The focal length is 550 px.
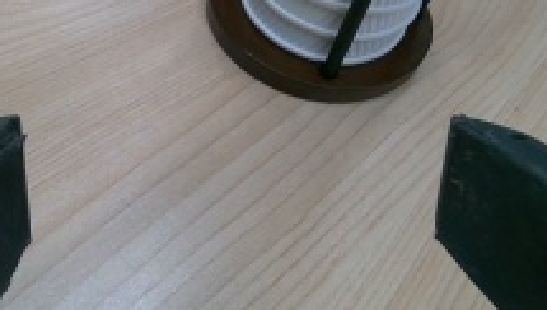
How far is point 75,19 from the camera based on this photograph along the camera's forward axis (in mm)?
237

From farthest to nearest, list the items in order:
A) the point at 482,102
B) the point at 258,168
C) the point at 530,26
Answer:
1. the point at 530,26
2. the point at 482,102
3. the point at 258,168

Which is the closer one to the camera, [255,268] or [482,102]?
[255,268]

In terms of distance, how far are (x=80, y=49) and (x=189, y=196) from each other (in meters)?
0.085

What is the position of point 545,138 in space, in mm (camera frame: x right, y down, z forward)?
(117, -8, 266)

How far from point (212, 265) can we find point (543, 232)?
0.130 metres

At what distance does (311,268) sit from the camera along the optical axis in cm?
20.4

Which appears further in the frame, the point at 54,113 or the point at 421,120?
the point at 421,120

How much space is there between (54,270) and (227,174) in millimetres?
73

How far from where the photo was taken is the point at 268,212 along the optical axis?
211 mm

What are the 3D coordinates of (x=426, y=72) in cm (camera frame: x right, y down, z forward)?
(6.9, -3.9, 27.2)

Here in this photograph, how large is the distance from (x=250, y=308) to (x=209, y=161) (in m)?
0.058

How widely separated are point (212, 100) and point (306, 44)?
0.151ft

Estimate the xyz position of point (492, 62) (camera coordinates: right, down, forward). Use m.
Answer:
(0.103, -0.046, 0.286)

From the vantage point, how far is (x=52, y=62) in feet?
0.728

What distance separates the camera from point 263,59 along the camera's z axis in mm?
237

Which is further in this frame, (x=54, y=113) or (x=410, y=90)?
(x=410, y=90)

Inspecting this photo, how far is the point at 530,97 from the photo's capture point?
279mm

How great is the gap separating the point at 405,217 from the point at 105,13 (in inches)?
6.13

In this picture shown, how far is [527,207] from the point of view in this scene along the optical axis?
84 mm

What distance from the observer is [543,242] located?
0.082 m

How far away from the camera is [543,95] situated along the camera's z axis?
0.922ft

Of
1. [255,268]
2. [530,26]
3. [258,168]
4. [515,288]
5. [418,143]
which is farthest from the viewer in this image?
[530,26]
